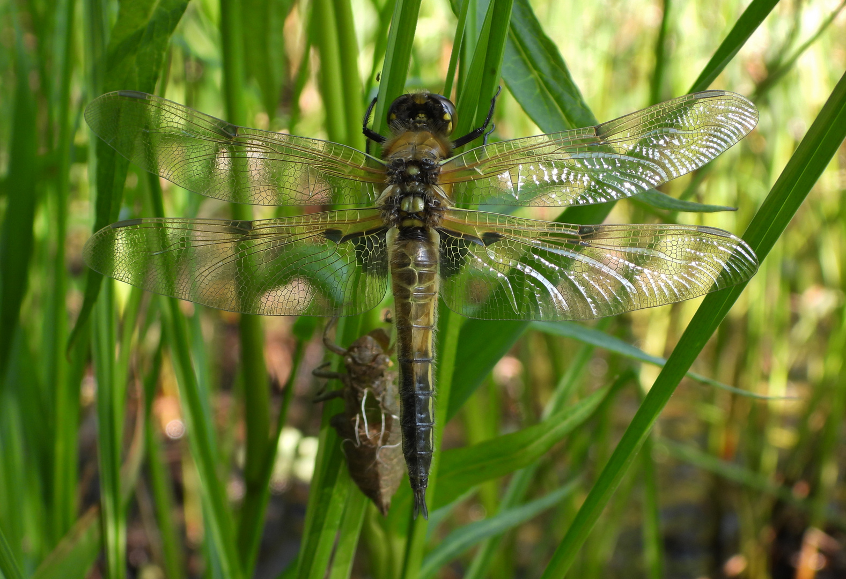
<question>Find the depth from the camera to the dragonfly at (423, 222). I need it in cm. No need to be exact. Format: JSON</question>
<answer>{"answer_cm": 8}</answer>
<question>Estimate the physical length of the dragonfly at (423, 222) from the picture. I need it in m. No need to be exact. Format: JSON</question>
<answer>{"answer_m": 0.07}</answer>
